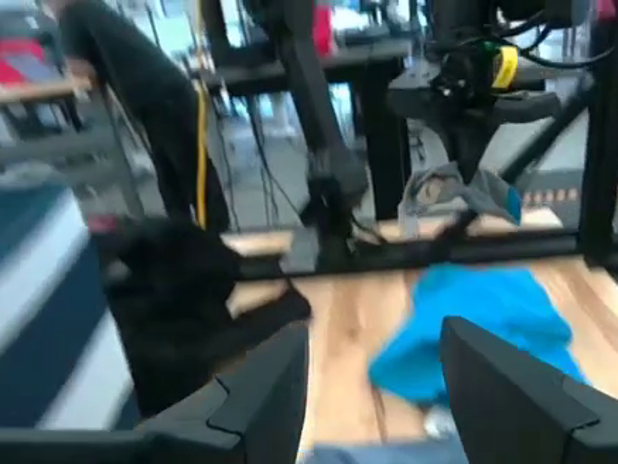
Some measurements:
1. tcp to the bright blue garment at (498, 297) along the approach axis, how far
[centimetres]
roughly 31.0 cm
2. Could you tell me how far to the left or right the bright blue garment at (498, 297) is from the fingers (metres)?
0.143 m to the right
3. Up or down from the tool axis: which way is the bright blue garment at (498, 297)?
down
